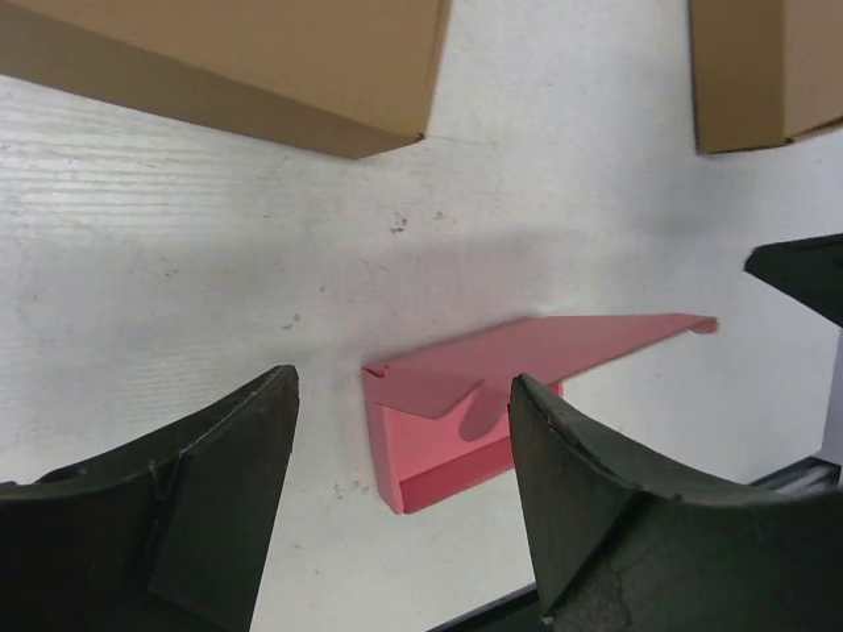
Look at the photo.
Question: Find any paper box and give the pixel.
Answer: [441, 454]

